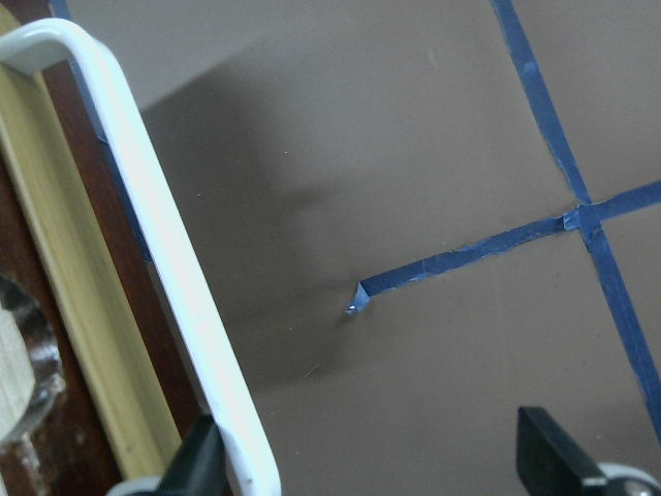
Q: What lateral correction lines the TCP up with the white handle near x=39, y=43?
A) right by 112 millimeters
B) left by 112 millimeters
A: B)
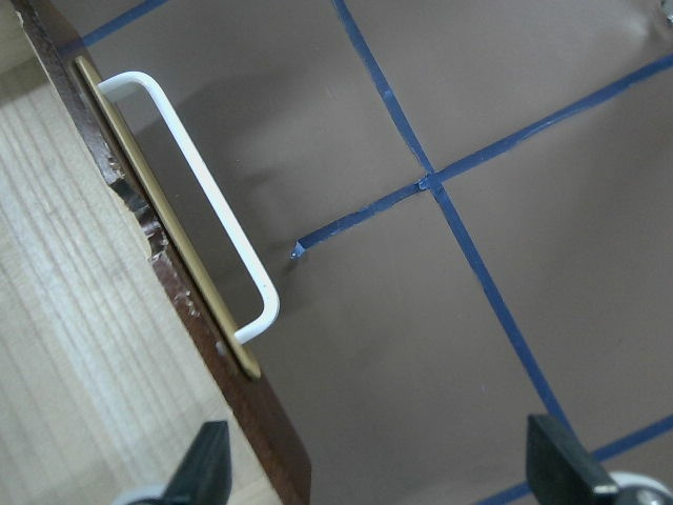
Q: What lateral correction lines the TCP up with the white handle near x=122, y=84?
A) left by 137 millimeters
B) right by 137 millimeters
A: A)
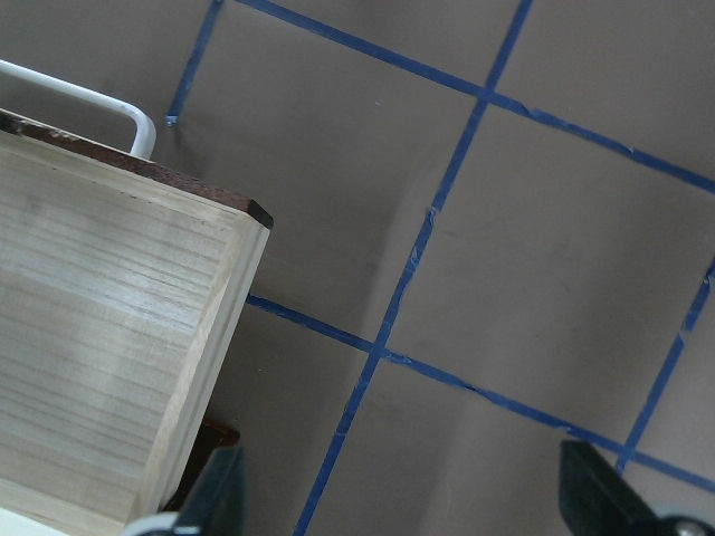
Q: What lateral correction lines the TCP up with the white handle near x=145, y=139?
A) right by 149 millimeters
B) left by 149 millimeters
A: B)
